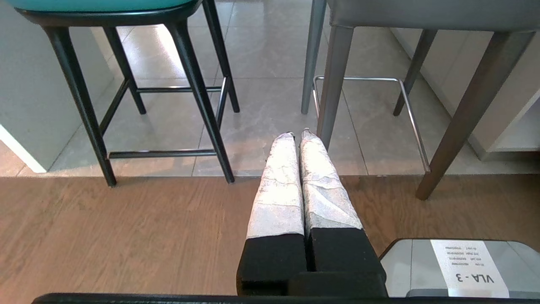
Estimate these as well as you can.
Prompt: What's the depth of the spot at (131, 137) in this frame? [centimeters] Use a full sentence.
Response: The spot at (131, 137) appears at a camera distance of 97.9 centimeters.

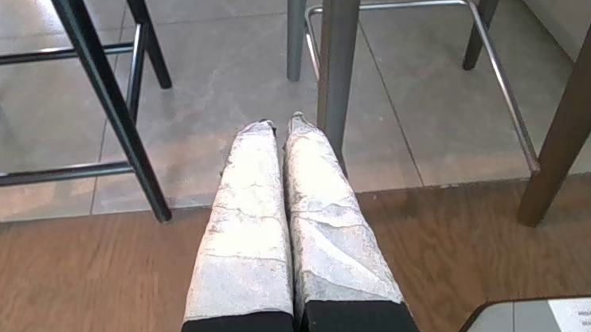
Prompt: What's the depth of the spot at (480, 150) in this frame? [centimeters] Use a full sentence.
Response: The spot at (480, 150) appears at a camera distance of 93.1 centimeters.

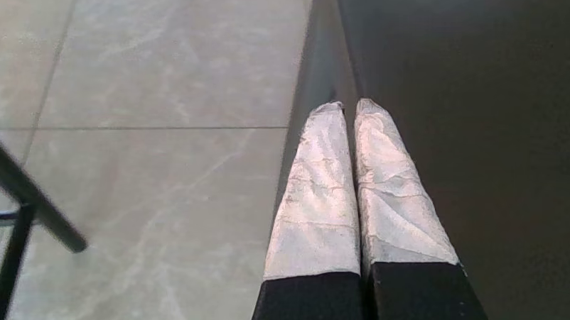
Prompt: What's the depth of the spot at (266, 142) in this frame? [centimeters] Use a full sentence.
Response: The spot at (266, 142) appears at a camera distance of 95.3 centimeters.

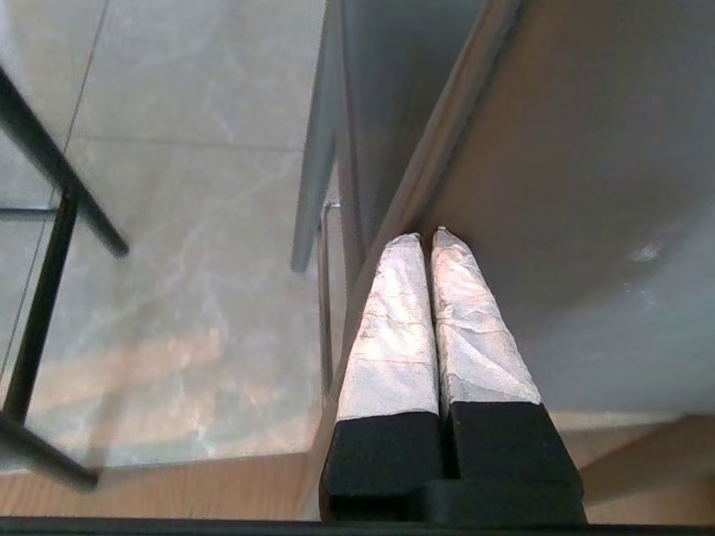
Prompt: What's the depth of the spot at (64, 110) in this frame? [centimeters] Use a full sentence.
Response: The spot at (64, 110) appears at a camera distance of 98.0 centimeters.

